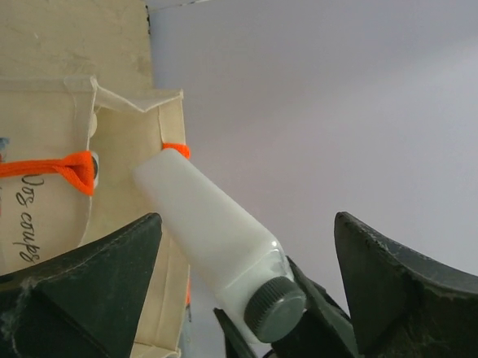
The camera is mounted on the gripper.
**Question:** Along the approach axis only, how far from the fingertips to the canvas bag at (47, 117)?
**Answer:** approx. 13 centimeters

**Question:** Are my fingertips within 8 centimeters of the white bottle? Write 1 for yes and 0 for no.
**Answer:** 1

**Question:** Does the canvas bag lie on the left-hand or right-hand side of the gripper?
**Answer:** left

